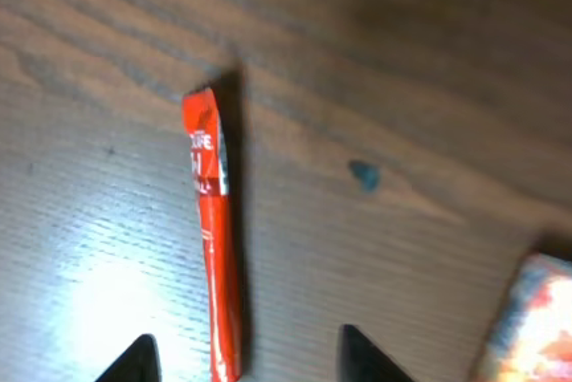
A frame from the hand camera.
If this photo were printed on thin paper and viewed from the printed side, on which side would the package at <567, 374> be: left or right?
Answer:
right
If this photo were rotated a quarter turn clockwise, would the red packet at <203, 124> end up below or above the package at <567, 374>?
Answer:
above
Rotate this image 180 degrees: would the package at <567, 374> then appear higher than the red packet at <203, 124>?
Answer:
yes
